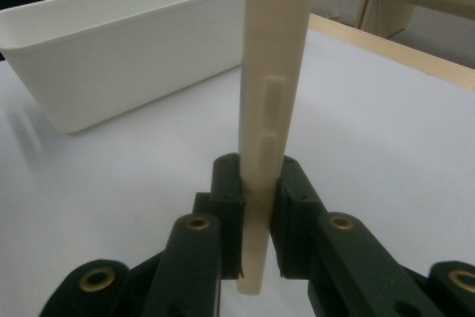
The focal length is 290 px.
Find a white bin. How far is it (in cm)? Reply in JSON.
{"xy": [102, 55], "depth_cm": 25.2}
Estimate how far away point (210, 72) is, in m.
0.335
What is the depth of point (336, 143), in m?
0.266
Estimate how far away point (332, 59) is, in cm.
37.2
